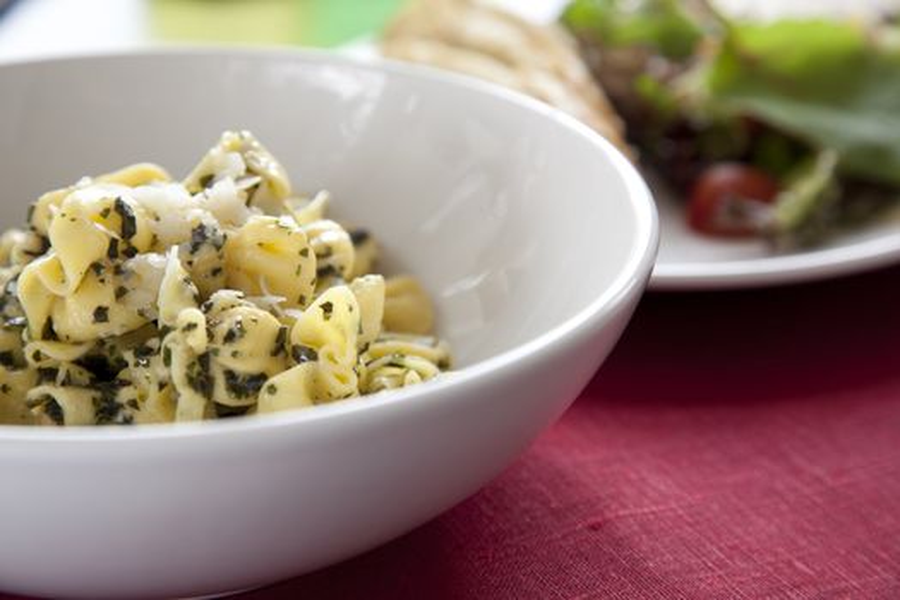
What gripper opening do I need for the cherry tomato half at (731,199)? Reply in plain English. To fit around the cherry tomato half at (731,199), the fingers should spread 26 millimeters.
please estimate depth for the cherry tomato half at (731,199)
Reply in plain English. Seen from the camera, the cherry tomato half at (731,199) lies at a depth of 524 millimeters.
